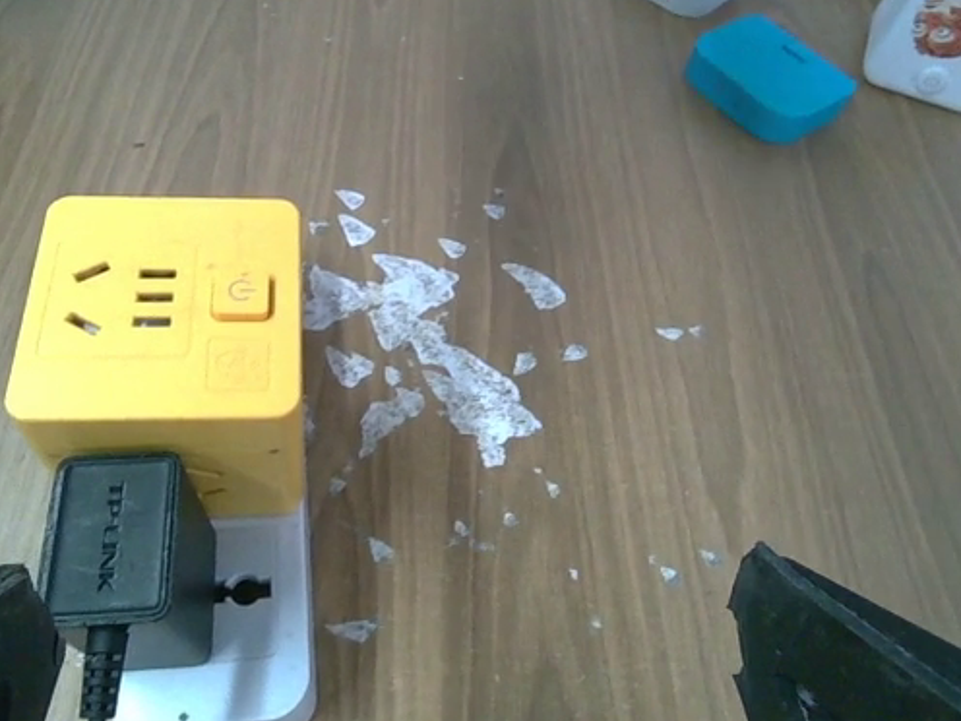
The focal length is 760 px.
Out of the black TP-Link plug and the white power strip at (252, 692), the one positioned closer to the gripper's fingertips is the black TP-Link plug.
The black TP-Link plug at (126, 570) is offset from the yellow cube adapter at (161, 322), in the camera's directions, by 0.1 in to the left, 1.9 in down and 0.6 in back.
